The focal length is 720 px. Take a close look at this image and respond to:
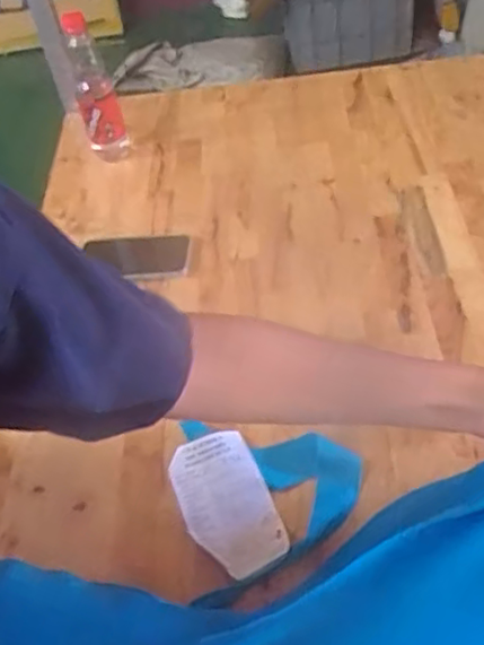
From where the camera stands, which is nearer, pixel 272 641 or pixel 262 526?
pixel 272 641

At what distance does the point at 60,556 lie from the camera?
26.48 inches

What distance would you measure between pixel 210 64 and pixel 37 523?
7.826 feet

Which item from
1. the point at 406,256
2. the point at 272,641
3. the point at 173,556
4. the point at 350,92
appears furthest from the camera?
the point at 350,92

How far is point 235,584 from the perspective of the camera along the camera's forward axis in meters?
0.617

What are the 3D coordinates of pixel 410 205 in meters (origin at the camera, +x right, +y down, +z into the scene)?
(0.221, -0.155, 0.931)

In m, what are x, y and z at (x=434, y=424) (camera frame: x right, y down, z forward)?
(0.151, 0.079, 0.558)

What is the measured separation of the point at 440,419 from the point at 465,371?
0.143 feet

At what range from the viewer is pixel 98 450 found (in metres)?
0.734

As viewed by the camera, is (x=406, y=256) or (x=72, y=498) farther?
(x=406, y=256)

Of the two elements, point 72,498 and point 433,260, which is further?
point 433,260

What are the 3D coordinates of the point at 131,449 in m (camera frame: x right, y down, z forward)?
(-0.110, 0.126, 0.727)

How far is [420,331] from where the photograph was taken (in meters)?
0.779

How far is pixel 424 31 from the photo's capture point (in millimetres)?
2657

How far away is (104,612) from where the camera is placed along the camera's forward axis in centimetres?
57.2

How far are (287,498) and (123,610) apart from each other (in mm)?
179

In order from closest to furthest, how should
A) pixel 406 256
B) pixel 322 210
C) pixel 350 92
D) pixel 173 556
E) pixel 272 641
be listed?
pixel 272 641
pixel 173 556
pixel 406 256
pixel 322 210
pixel 350 92

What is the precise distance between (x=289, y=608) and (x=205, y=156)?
70.5cm

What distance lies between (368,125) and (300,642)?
0.771 meters

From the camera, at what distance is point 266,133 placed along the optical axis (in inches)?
41.53

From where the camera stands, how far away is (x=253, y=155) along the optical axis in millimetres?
1049

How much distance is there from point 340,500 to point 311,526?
0.035 meters

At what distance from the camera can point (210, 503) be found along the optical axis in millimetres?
669
